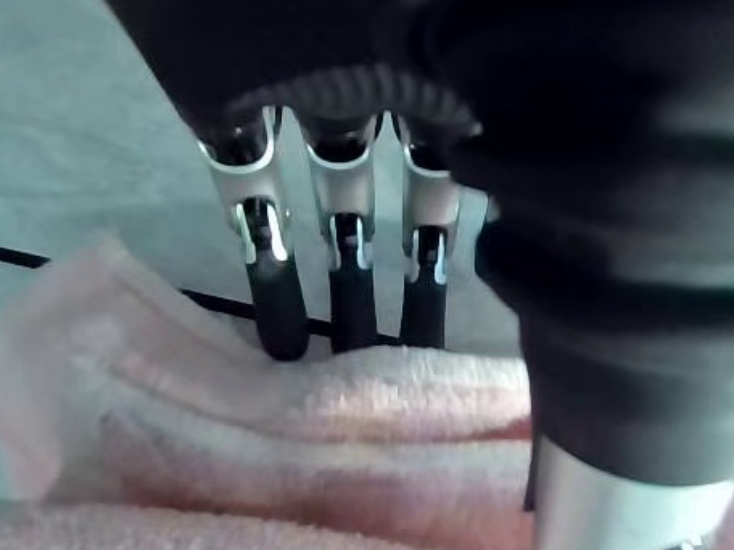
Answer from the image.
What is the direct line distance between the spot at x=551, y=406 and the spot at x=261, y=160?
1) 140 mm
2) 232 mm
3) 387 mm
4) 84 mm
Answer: 4
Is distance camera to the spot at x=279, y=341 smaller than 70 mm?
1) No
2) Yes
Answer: 1
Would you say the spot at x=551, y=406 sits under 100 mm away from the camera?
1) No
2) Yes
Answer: 2
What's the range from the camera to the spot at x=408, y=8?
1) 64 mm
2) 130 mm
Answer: 1
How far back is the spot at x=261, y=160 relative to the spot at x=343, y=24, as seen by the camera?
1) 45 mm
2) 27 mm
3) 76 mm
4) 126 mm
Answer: 1
